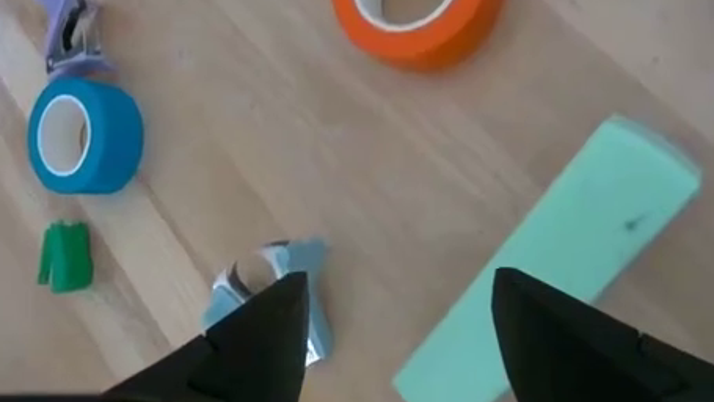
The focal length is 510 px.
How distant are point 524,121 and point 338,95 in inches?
3.11

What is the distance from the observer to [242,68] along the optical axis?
24.2cm

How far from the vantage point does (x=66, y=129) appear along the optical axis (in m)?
0.262

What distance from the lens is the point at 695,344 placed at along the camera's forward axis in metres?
0.165

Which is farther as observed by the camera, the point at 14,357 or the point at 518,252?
the point at 14,357

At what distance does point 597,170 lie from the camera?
12.9cm

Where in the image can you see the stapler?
(554, 270)

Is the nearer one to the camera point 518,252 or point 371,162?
point 518,252

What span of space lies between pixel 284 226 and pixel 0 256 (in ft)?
0.735

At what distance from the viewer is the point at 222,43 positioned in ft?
0.810

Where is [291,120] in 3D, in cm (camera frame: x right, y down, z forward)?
(-3.0, -3.7, 23.0)

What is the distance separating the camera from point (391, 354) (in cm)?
21.0

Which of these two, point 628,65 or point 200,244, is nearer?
point 628,65

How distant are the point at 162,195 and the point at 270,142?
7.3 cm

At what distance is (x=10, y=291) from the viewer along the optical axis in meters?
0.323

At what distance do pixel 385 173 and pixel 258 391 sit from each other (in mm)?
150

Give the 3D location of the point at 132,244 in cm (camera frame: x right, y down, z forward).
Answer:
(-12.3, 2.4, 27.4)

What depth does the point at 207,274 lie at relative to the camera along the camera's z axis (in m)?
0.252
